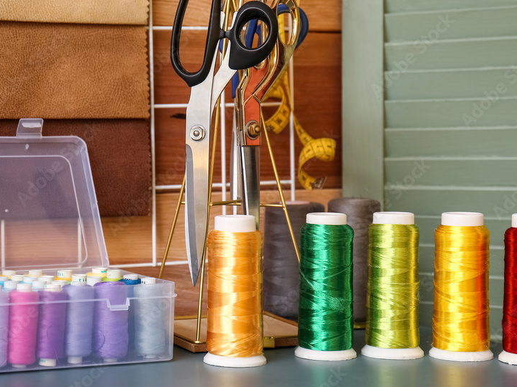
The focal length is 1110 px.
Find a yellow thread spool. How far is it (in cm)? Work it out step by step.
Location: (234, 293)
Endpoints: (234, 214), (234, 366)
Apparent span = 366 - 214 = 152 px
Real span ≈ 12.0 cm
Distance from the camera = focal length * real span / apparent span = 1110 * 12.0 / 152 = 87.6 cm
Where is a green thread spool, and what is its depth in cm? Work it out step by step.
Location: (326, 288)
Endpoints: (324, 360), (327, 212)
Apparent span = sqrt((327 - 324)^2 + (360 - 212)^2) = 148 px
Real span ≈ 11.8 cm
Distance from the camera = focal length * real span / apparent span = 1110 * 11.8 / 148 = 88.5 cm
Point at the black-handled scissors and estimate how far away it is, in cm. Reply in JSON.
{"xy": [210, 97], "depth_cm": 90.9}
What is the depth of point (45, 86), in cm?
103.8
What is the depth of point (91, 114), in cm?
105.1
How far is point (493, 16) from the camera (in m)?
1.054
